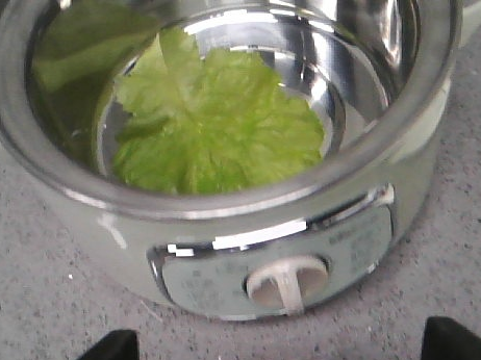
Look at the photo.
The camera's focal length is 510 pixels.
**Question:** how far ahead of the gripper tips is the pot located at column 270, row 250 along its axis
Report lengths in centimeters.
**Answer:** 9.8 centimeters or so.

